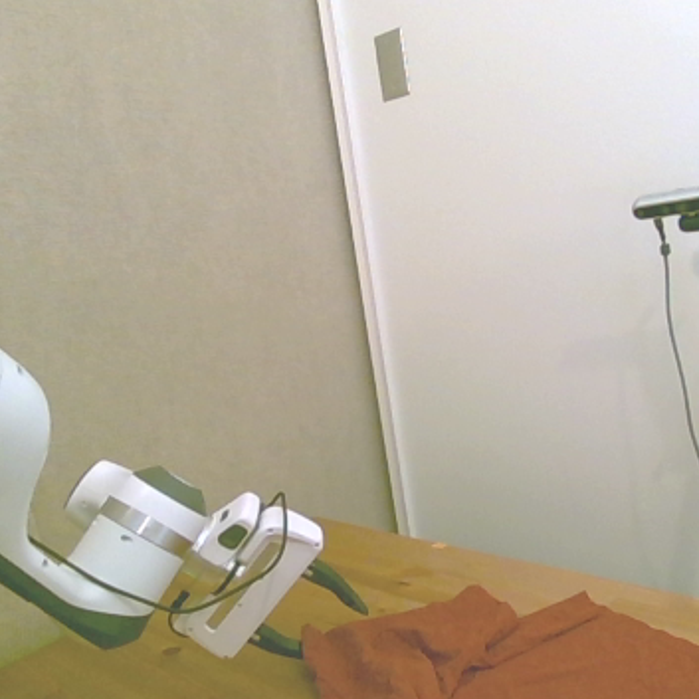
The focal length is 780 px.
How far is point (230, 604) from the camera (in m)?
0.90
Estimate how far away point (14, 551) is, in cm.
63.0
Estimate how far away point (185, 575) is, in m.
0.85
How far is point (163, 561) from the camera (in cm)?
75.1
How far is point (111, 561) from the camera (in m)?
0.73
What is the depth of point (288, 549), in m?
0.88
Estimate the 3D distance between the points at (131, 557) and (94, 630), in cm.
7.2
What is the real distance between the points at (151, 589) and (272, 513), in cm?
16.6
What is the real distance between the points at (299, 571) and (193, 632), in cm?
14.7
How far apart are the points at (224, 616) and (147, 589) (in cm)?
17.5
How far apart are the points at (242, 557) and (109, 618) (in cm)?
17.1
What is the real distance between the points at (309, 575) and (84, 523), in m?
0.25
